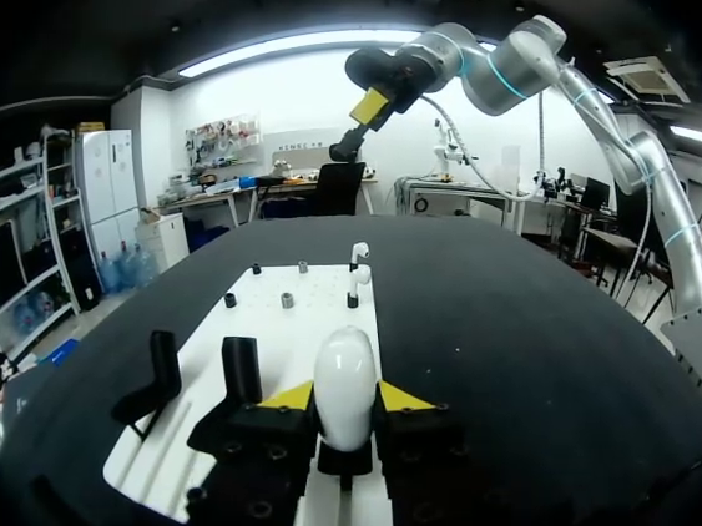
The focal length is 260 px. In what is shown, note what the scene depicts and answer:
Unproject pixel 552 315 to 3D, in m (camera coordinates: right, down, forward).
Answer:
(0.214, 0.051, 0.213)

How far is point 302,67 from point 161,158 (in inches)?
87.72

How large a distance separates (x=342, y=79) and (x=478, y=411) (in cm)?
336.2

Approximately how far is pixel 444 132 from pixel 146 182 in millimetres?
3610

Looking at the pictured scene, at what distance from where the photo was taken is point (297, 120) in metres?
2.767

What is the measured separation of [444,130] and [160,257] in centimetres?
321.7

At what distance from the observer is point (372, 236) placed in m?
0.486

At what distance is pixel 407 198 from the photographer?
90.38 inches

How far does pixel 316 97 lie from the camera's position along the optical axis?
2670 mm

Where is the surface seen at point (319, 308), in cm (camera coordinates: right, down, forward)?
(-2.8, 4.1, 23.4)

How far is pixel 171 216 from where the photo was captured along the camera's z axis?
2232 mm

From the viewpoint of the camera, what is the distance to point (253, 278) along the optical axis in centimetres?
30.0

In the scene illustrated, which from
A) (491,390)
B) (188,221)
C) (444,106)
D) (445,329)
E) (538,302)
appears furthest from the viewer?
(188,221)

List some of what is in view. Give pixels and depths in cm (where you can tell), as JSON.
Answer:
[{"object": "white earbud case", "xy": [346, 359]}, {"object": "black holder", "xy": [346, 458], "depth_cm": 7.8}]

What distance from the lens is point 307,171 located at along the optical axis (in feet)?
9.579

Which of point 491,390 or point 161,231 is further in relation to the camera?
point 161,231

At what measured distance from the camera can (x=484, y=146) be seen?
8.669 feet

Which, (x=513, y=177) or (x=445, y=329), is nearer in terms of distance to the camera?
(x=445, y=329)
